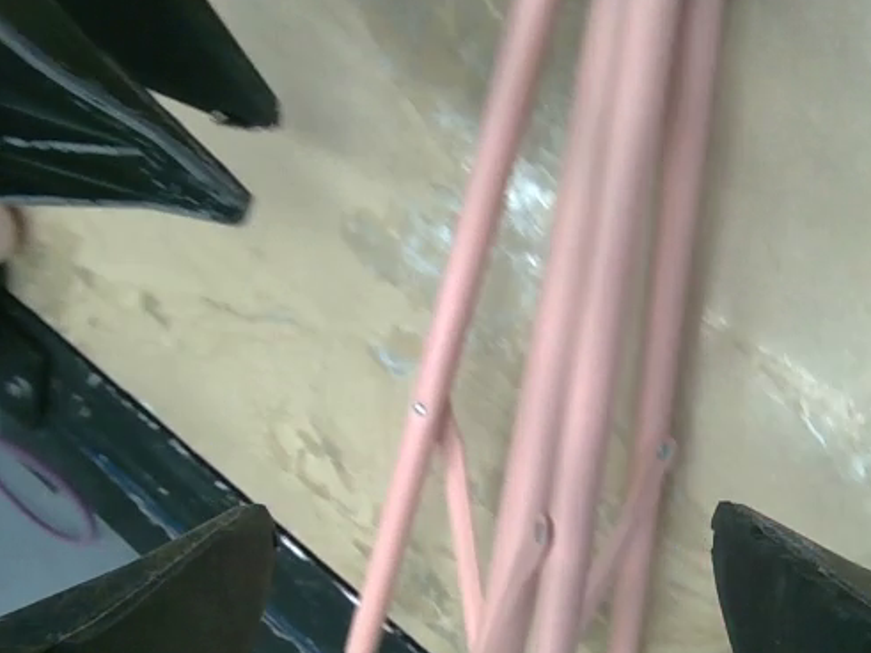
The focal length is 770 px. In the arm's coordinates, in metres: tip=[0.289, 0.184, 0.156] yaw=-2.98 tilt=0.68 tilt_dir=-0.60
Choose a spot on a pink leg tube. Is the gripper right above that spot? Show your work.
Pink leg tube: at (690, 119)
Spot straight below the gripper: (700, 369)
Error right in the image ≈ -0.009 m
Error up in the image ≈ 0.082 m
Image right, in the arm's axes = (cos(yaw), sin(yaw)) = (cos(-2.98), sin(-2.98)) = (-0.987, -0.161)
Image up, in the arm's axes = (-sin(yaw), cos(yaw)) = (0.161, -0.987)
Move = error right * image right + error up * image up = -0.009 * (-0.987, -0.161) + 0.082 * (0.161, -0.987) = (0.022, -0.079) m
Goal = tip + move = (0.289, 0.184) + (0.022, -0.079) = (0.311, 0.105) m
Length of the move = sqrt(0.022^2 + (-0.079)^2) = 0.082 m
Lined up (within 0.02 m)? 0.082 >= 0.02, so no
